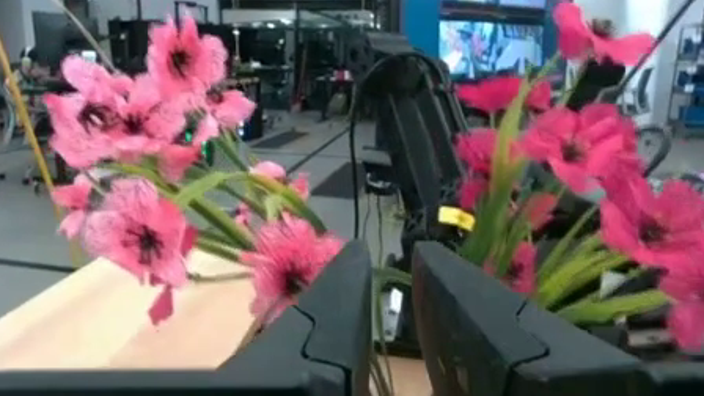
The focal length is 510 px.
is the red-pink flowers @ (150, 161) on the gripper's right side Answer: No
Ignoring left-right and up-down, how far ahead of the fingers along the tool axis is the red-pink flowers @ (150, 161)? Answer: Approximately 9.3 cm.
